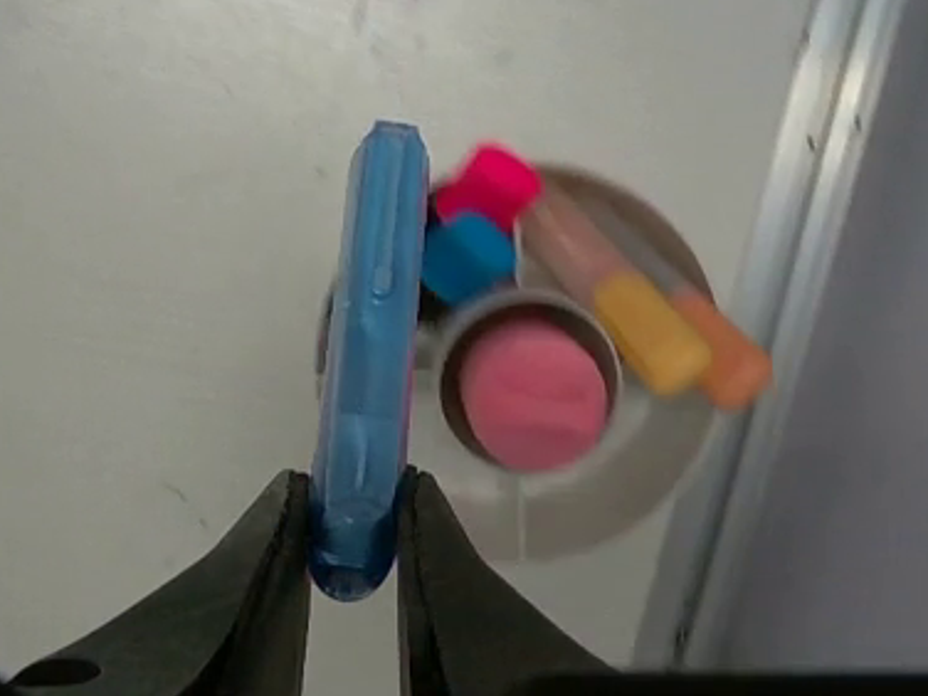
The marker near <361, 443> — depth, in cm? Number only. 13.4
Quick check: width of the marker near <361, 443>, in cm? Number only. 1.2
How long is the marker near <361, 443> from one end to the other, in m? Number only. 0.071
